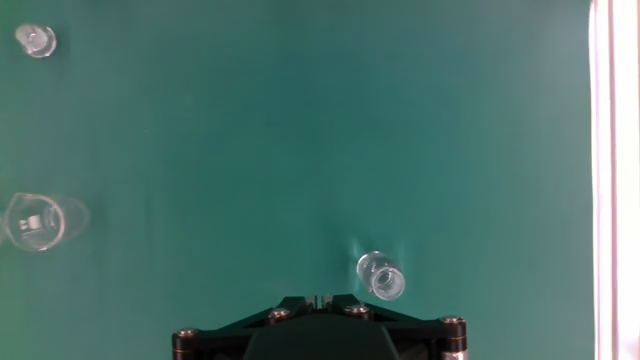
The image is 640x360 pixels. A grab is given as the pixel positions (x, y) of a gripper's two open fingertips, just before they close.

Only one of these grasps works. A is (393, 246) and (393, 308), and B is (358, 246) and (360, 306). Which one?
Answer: A

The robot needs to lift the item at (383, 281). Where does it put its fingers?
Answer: [[359, 294], [402, 258]]

